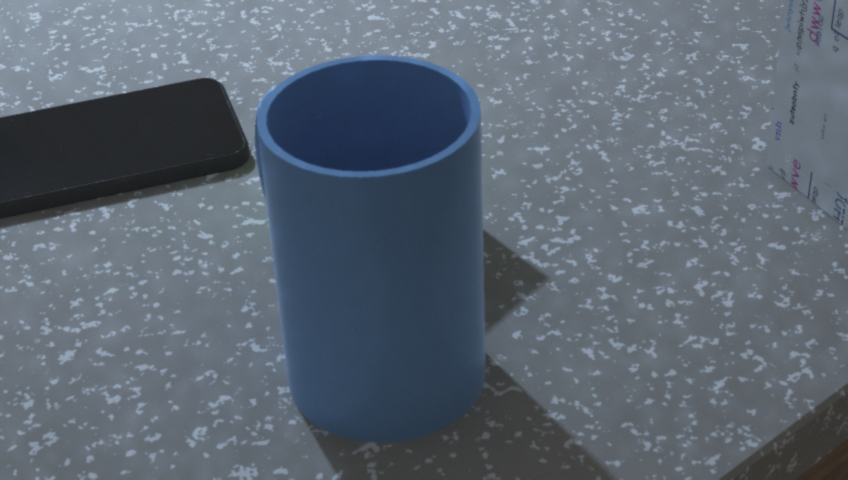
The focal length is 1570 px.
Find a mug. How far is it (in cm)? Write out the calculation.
Location: (377, 243)
Edge pixels: (366, 56), (373, 441)
Size in the image = √((373 - 366)² + (441 - 56)²) = 385 px
Real size ≈ 13.2 cm
Distance from the camera = focal length × real size / size in the image = 1570 × 13.2 / 385 = 53.8 cm
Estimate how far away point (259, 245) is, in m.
0.635
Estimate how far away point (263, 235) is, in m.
0.640
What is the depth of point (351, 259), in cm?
49.5
